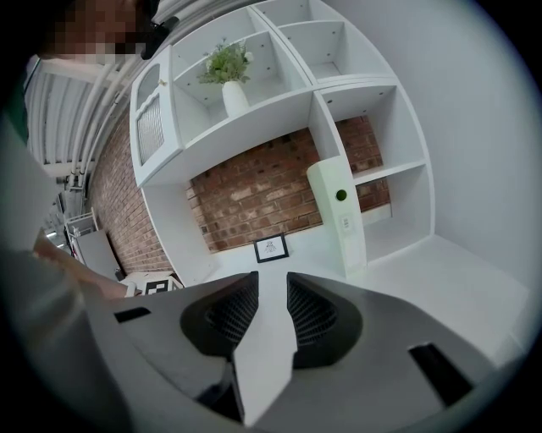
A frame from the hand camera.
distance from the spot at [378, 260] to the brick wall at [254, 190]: 59.5cm.
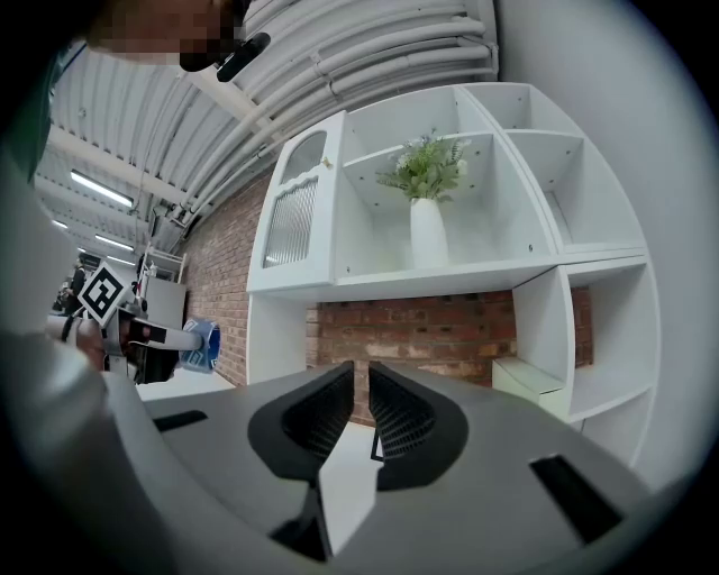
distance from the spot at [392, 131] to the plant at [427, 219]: 49.3cm.
